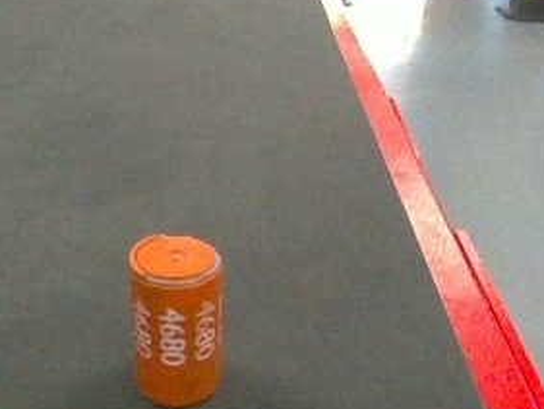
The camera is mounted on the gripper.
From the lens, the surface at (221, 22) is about 41.2 inches away.
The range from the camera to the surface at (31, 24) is 39.8 inches.
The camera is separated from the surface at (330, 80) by 34.0 inches.
